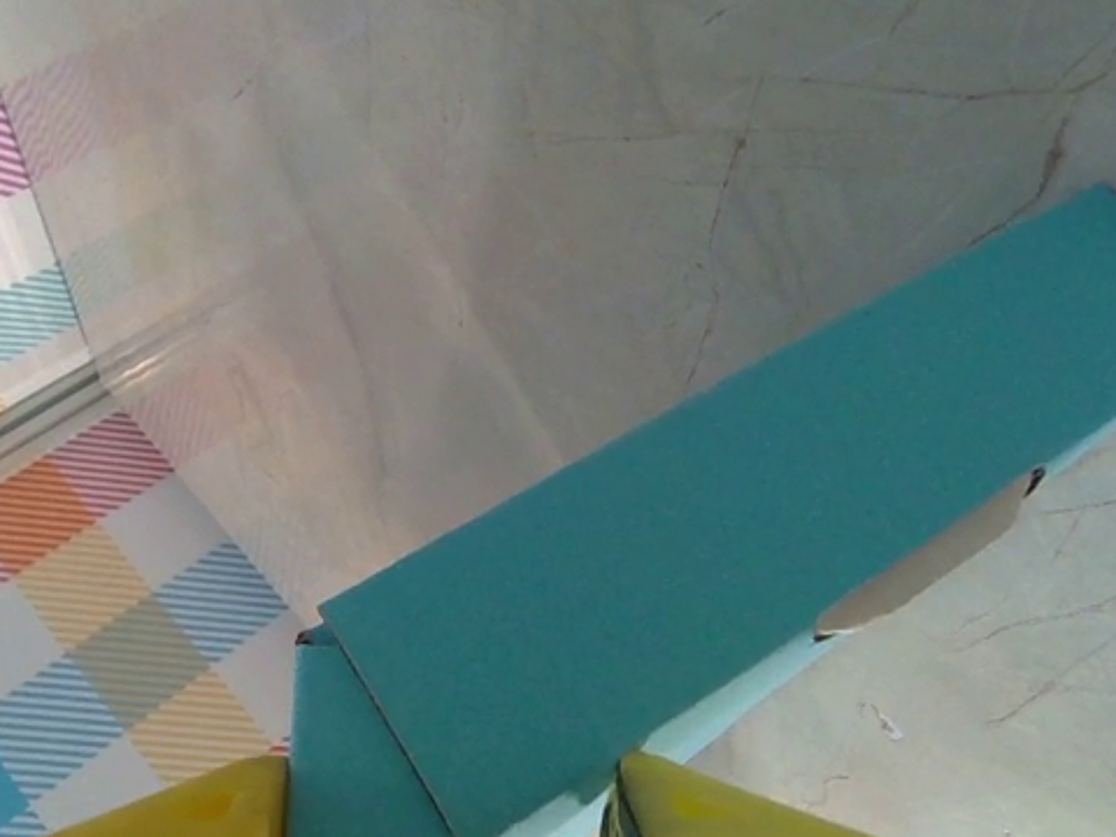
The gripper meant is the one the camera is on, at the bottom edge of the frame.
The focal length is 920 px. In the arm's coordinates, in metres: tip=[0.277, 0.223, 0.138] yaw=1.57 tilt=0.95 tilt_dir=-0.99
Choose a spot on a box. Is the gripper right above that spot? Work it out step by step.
Box: at (747, 528)
Going straight down, the gripper lands at: (447, 805)
Gap right in the image: about 0.002 m
Gap up in the image: about 0.011 m
Image right, in the arm's axes = (cos(yaw), sin(yaw)) = (cos(1.57), sin(1.57)) = (0.001, 1.000)
Image up, in the arm's axes = (-sin(yaw), cos(yaw)) = (-1.000, 0.001)
Move = gap right * image right + gap up * image up = 0.002 * (0.001, 1.000) + 0.011 * (-1.000, 0.001) = (-0.011, 0.002) m
New position = tip + move = (0.277, 0.223) + (-0.011, 0.002) = (0.266, 0.225) m
Length of the move = sqrt((-0.011)^2 + 0.002^2) = 0.011 m
Lined up (within 0.02 m)? 0.011 < 0.02, so yes
